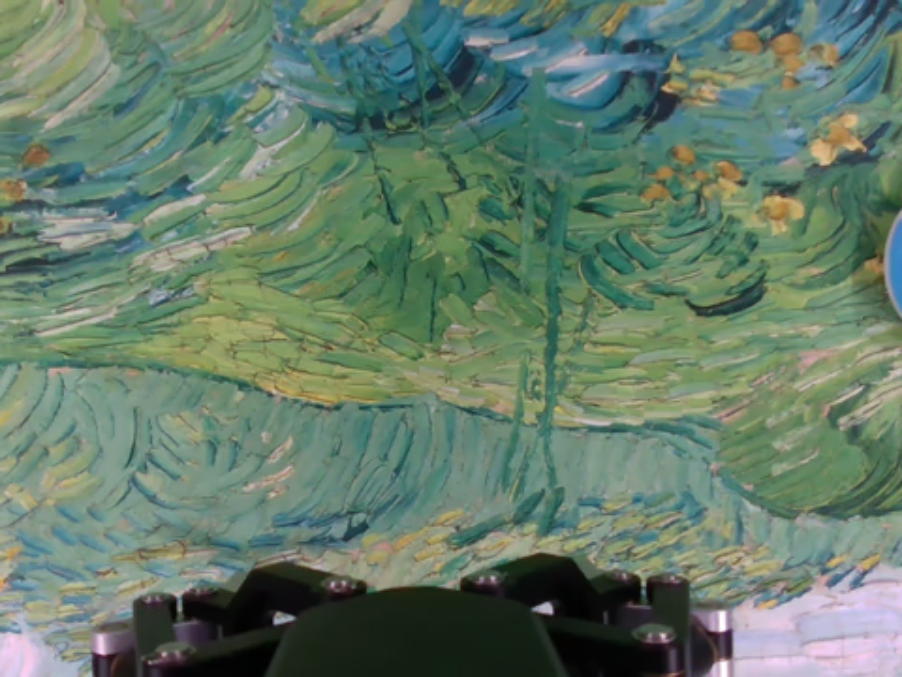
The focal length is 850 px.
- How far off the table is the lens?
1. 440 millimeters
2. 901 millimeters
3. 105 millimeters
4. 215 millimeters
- 1
